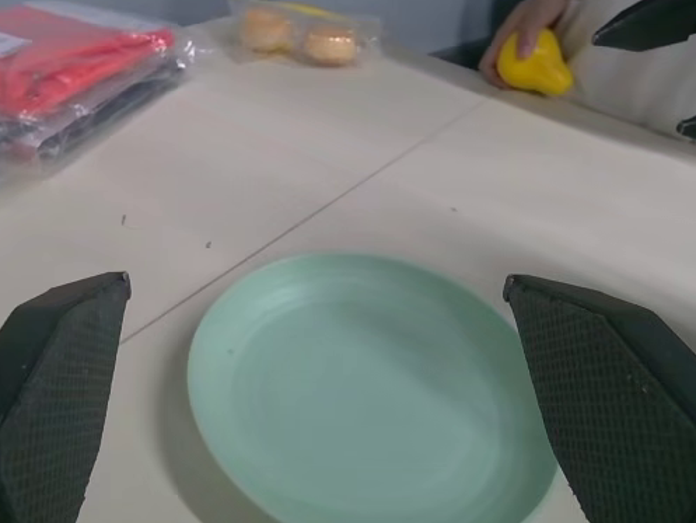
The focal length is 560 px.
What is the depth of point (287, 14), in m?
0.694
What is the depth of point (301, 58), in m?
0.678
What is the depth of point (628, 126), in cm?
62.7
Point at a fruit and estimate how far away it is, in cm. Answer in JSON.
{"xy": [534, 63], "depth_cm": 65.7}
